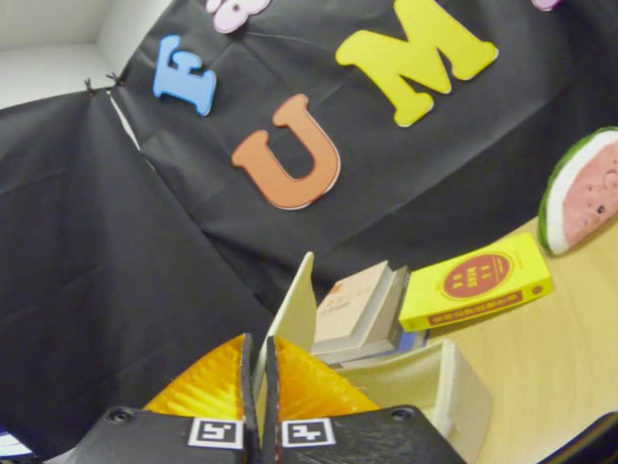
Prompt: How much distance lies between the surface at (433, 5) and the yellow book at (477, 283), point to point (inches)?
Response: 30.3 inches

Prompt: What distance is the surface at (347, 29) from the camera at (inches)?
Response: 26.3 inches

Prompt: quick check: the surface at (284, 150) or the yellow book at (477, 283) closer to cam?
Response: The yellow book at (477, 283)

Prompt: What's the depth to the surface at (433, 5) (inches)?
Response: 21.5 inches

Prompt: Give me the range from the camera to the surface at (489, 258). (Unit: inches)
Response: 20.6 inches

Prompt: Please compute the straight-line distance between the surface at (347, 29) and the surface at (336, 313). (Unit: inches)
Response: 32.6 inches

